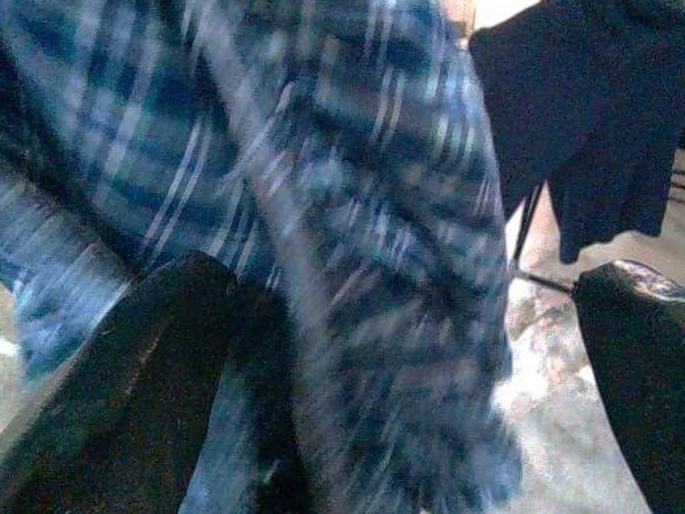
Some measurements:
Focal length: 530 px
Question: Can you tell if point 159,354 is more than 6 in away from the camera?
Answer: No.

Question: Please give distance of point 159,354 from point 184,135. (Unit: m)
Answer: 0.048 m.

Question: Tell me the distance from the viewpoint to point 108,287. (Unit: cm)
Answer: 10.2 cm.

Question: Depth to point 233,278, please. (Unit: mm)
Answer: 103 mm.

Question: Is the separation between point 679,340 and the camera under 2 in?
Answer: No.

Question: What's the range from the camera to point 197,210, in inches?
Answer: 4.1 in.

